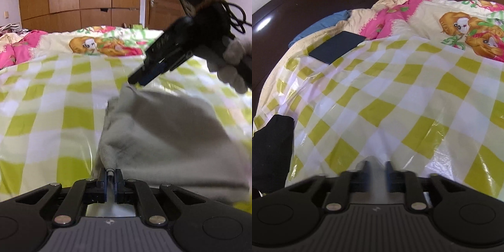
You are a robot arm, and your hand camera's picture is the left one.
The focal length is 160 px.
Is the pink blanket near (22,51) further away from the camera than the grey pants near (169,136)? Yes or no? yes
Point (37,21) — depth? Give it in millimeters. 1609 millimeters
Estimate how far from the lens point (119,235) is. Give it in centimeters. 5 centimeters
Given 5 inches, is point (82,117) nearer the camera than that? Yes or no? no
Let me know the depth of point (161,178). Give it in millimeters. 161 millimeters
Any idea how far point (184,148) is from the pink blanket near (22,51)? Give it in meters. 0.77 meters
